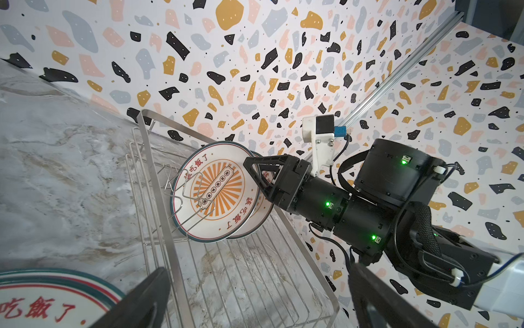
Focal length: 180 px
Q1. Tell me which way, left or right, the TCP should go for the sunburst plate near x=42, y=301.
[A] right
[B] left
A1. B

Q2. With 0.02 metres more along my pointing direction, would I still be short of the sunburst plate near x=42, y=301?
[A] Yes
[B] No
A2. A

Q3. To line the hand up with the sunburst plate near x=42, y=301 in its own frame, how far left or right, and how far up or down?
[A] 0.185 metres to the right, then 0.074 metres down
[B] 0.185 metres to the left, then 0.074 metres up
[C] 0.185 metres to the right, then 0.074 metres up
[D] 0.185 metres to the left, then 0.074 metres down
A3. D

